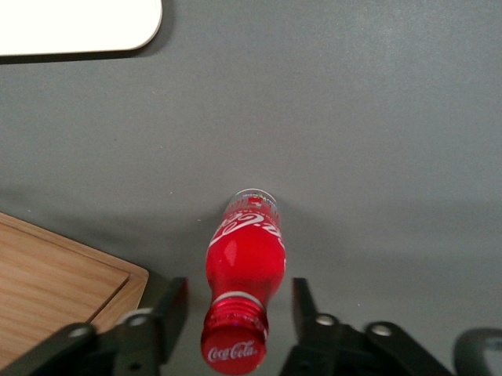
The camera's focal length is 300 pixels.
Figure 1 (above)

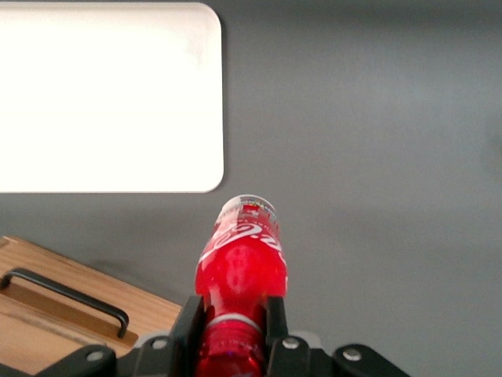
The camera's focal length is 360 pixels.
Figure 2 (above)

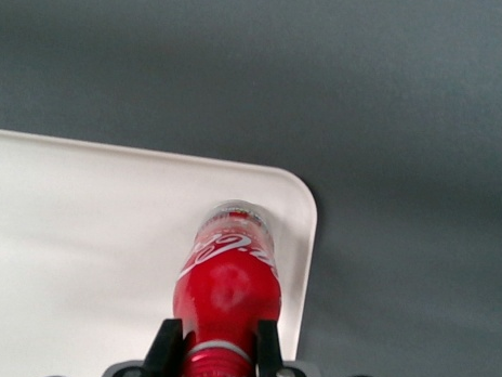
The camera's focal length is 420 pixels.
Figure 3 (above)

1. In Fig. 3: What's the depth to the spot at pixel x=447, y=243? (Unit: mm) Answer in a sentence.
Judging by eye, the spot at pixel x=447, y=243 is 308 millimetres from the camera.
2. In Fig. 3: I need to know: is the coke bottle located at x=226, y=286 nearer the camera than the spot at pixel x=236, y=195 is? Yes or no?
yes
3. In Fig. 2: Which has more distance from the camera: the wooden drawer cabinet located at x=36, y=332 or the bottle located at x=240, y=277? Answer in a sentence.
Of the two, the bottle located at x=240, y=277 and the wooden drawer cabinet located at x=36, y=332, the farther is the wooden drawer cabinet.
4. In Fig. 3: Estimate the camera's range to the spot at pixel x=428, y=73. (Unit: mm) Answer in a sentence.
The distance from the camera to the spot at pixel x=428, y=73 comes out to 306 millimetres.
